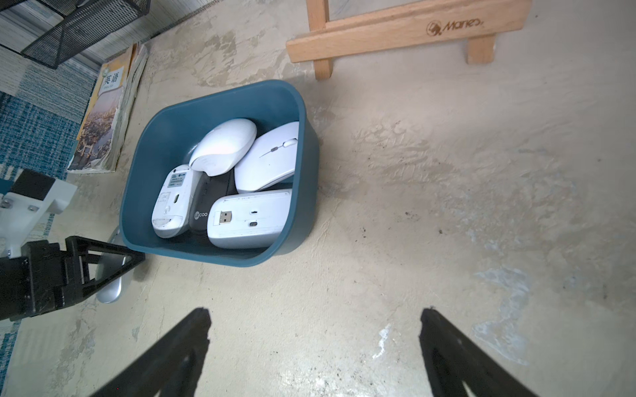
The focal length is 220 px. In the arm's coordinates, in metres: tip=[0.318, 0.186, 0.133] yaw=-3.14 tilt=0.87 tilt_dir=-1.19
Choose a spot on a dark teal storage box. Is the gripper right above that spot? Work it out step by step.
Dark teal storage box: pixel (209, 110)
Where the gripper would land: (369, 300)
Offset right in the picture ≈ -0.168 m
Offset up in the picture ≈ 0.197 m
Picture right, in the arm's axes = (cos(yaw), sin(yaw)) = (cos(-3.14), sin(-3.14)) = (-1.000, -0.002)
Picture up, in the arm's axes = (-sin(yaw), cos(yaw)) = (0.002, -1.000)
Move = offset right * picture right + offset up * picture up = -0.168 * (-1.000, -0.002) + 0.197 * (0.002, -1.000) = (0.168, -0.197) m
Target = tip + move = (0.318, 0.186) + (0.168, -0.197) = (0.486, -0.011) m
Length of the move = sqrt(0.168^2 + (-0.197)^2) = 0.259 m
Lined up (within 0.02 m)? 0.259 >= 0.02, so no
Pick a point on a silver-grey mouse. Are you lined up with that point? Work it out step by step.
Silver-grey mouse: pixel (112, 287)
Where the gripper would land: (369, 300)
Offset right in the picture ≈ -0.323 m
Offset up in the picture ≈ 0.004 m
Picture right, in the arm's axes = (cos(yaw), sin(yaw)) = (cos(-3.14), sin(-3.14)) = (-1.000, -0.002)
Picture up, in the arm's axes = (-sin(yaw), cos(yaw)) = (0.002, -1.000)
Move = offset right * picture right + offset up * picture up = -0.323 * (-1.000, -0.002) + 0.004 * (0.002, -1.000) = (0.323, -0.003) m
Target = tip + move = (0.318, 0.186) + (0.323, -0.003) = (0.641, 0.183) m
Length of the move = sqrt(0.323^2 + (-0.003)^2) = 0.323 m
Lined up (within 0.02 m)? 0.323 >= 0.02, so no
